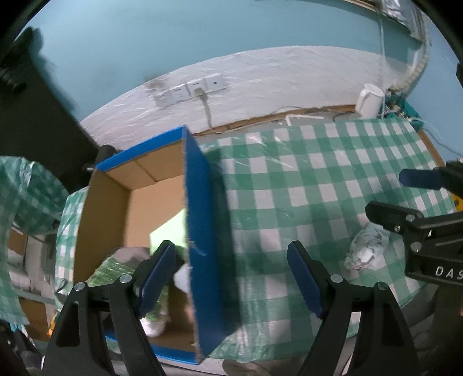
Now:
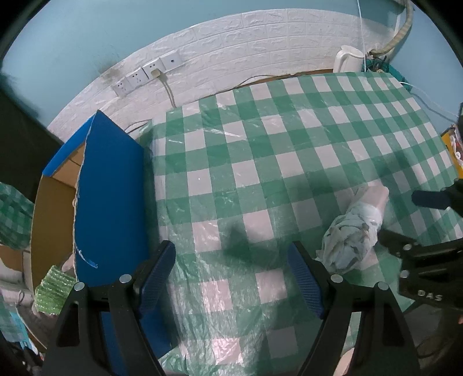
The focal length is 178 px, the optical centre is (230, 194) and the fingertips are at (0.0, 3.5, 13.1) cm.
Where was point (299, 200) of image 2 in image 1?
[334, 218]
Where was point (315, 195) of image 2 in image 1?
[344, 216]
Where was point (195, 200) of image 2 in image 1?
[261, 212]
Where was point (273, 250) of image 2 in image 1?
[316, 252]
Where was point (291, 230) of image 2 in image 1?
[329, 239]
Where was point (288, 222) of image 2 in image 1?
[327, 233]
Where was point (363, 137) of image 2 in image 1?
[379, 174]
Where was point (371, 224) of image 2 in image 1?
[383, 235]
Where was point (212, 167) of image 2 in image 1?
[273, 188]
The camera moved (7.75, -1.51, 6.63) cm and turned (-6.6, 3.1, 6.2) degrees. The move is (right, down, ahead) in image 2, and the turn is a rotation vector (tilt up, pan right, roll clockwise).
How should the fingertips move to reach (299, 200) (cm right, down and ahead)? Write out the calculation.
Same point in image 1: (334, 218)
Lens distortion: too large to triangulate
Estimated depth ~ 20.0 cm
Right of the camera ~ 8.1 cm
Down from the camera ~ 0.7 cm
Offset = (right, down, depth) - fingertips = (8.1, 0.7, 20.0) - (0.0, 3.5, 13.1) = (8.1, -2.8, 6.9) cm
Between the fingers? no
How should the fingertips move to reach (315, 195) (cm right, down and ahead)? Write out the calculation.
Same point in image 1: (344, 216)
Lens distortion: too large to triangulate
Estimated depth ~ 19.9 cm
Right of the camera ~ 10.4 cm
Down from the camera ~ 0.1 cm
Offset = (right, down, depth) - fingertips = (10.4, 0.1, 19.9) - (0.0, 3.5, 13.1) = (10.4, -3.4, 6.8) cm
Between the fingers? no
